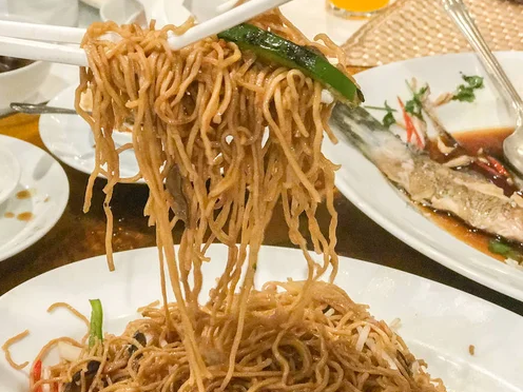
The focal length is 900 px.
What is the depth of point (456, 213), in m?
0.74
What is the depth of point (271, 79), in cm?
50.0
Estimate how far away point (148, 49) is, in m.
0.50
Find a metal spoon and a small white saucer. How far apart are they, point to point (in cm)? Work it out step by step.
Metal spoon: pixel (39, 109), depth: about 76.5 cm
Small white saucer: pixel (79, 138), depth: about 76.5 cm
Offset across the image: about 4.2 cm
Depth offset = 76.5 - 76.5 = 0.0 cm
Straight-line distance = sqrt(offset across the image^2 + depth offset^2) = sqrt(4.2^2 + 0.0^2) = 4.2 cm
